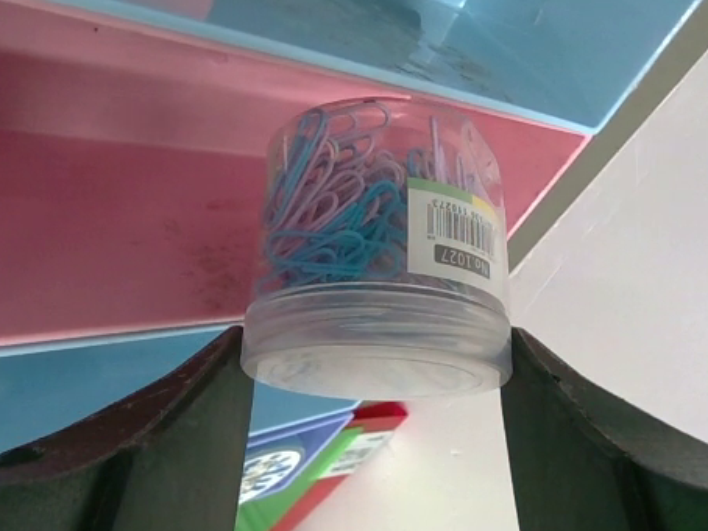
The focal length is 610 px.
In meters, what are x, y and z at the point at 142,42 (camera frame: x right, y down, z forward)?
(-0.056, -0.059, 0.164)

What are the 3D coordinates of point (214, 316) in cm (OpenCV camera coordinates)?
(-3.4, 1.3, 15.4)

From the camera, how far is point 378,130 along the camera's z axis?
12.9 centimetres

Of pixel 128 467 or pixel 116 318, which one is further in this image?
pixel 116 318

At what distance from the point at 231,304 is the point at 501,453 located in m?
0.350

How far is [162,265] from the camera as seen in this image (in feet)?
0.514

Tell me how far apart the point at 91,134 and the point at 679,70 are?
1.008 feet

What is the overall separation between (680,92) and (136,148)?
11.99 inches

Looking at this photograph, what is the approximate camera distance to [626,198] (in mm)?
368

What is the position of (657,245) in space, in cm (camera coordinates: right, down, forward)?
(18.2, -1.2, 35.5)

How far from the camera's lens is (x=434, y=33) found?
16.0cm

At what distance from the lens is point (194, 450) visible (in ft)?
0.325

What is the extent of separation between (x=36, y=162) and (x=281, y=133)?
66 mm

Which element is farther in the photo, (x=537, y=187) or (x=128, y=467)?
(x=537, y=187)

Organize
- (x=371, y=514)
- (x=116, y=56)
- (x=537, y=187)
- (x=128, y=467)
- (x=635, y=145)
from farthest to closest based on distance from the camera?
(x=371, y=514) → (x=635, y=145) → (x=537, y=187) → (x=116, y=56) → (x=128, y=467)

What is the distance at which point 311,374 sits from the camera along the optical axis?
0.131m

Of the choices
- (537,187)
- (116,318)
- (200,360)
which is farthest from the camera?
(537,187)

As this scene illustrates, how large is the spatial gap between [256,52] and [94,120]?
0.094 metres

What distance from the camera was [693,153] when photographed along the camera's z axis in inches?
13.25

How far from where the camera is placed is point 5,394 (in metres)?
0.191

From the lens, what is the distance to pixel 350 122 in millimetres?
131

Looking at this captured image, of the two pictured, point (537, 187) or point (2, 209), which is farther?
point (537, 187)

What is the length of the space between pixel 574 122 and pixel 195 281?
0.364 feet
